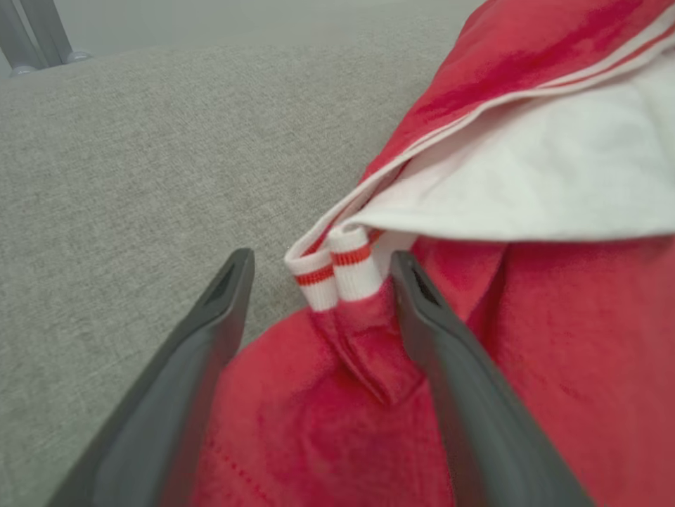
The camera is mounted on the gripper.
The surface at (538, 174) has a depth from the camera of 97 mm.
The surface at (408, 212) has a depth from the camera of 92 mm.
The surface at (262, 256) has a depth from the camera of 124 mm.
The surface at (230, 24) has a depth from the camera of 529 mm.
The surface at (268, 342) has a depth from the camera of 93 mm.
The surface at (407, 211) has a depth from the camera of 93 mm.
